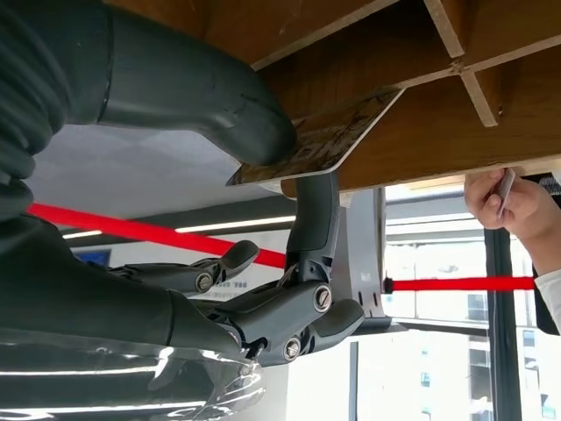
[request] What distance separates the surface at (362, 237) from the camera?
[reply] 136.3 cm from the camera.
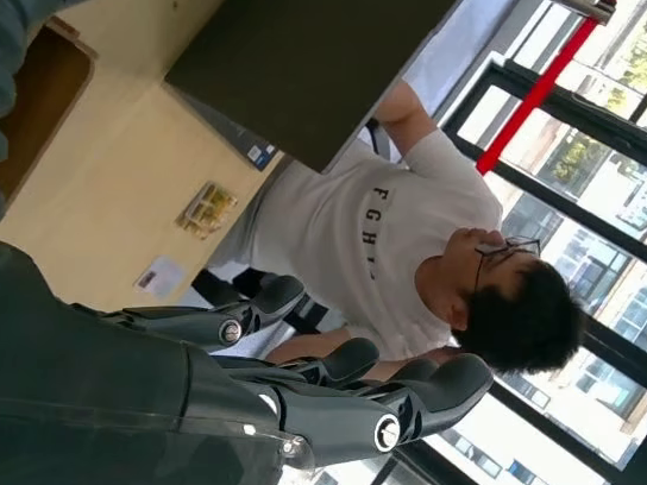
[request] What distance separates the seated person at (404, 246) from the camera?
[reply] 97.4 cm from the camera.
